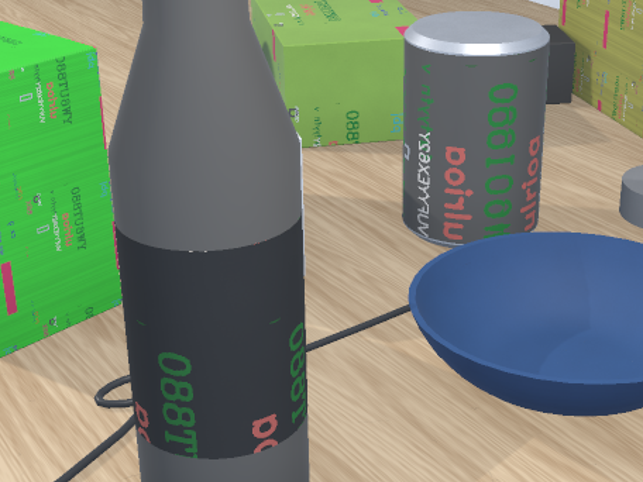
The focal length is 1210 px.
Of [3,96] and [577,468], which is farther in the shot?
[3,96]

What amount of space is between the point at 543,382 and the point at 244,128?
16.0 cm

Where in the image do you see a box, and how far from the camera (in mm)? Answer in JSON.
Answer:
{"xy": [336, 61], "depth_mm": 758}

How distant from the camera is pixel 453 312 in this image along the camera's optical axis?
0.535 metres

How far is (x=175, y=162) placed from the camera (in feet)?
1.169

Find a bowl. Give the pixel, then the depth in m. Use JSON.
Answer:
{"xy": [574, 320], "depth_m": 0.549}

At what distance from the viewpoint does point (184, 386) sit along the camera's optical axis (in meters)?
0.387

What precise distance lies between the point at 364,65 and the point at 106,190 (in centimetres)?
25.5

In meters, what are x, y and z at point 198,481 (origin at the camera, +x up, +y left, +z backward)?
(-0.079, 0.041, -0.401)

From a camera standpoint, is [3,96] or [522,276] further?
[522,276]

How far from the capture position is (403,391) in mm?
508

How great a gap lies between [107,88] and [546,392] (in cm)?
53.9

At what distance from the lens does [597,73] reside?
0.830 meters

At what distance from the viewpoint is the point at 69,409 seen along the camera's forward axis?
50.1 centimetres

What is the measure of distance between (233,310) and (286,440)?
0.189 ft

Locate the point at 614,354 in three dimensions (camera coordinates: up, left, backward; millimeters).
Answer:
(-49, -127, -524)

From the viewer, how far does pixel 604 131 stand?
797 mm

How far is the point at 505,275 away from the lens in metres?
0.558
